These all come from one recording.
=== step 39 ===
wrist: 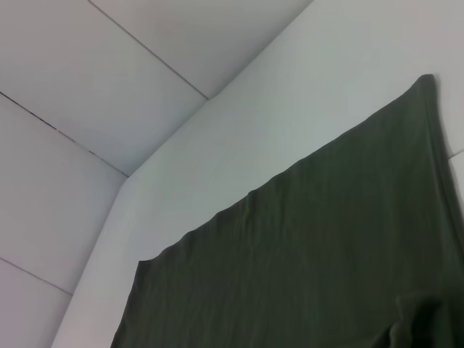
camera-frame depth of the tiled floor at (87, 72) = 1039 mm.
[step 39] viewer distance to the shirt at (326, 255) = 387 mm.
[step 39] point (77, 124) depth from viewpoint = 1164 mm.
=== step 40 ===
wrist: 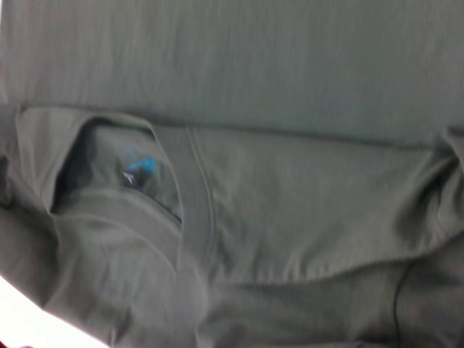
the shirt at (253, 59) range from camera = 277 mm.
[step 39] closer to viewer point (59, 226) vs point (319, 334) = Point (319, 334).
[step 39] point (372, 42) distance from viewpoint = 554 mm.
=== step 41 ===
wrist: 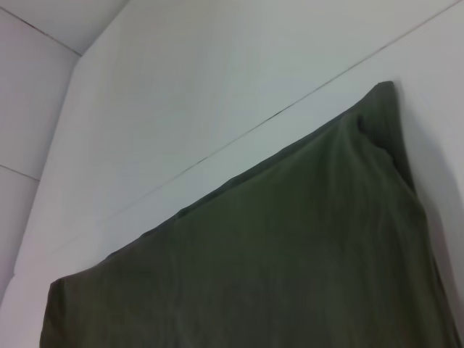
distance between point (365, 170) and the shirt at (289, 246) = 83 mm.
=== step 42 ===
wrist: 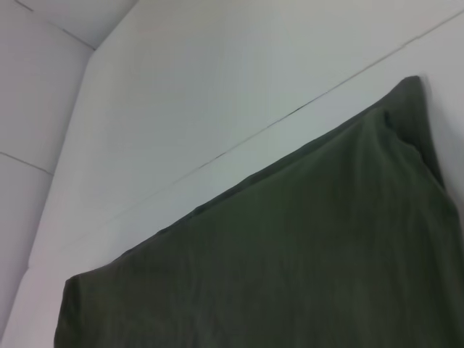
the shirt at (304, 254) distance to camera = 331 mm.
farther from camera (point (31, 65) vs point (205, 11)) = Point (31, 65).
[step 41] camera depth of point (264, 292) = 337 mm.
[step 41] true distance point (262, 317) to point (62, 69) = 1029 mm.
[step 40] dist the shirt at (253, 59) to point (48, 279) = 293 mm.
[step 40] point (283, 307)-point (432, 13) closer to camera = Point (432, 13).
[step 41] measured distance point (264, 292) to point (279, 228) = 52 mm.
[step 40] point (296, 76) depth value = 257 mm.
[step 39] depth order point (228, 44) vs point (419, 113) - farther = Point (228, 44).
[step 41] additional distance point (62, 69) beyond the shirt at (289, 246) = 822 mm.
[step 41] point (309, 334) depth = 292 mm.
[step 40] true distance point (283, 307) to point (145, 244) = 129 mm.
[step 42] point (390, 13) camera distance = 366 mm.
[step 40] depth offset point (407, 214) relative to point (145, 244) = -124 mm.
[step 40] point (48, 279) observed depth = 420 mm.
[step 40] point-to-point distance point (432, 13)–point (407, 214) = 96 mm.
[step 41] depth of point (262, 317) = 328 mm.
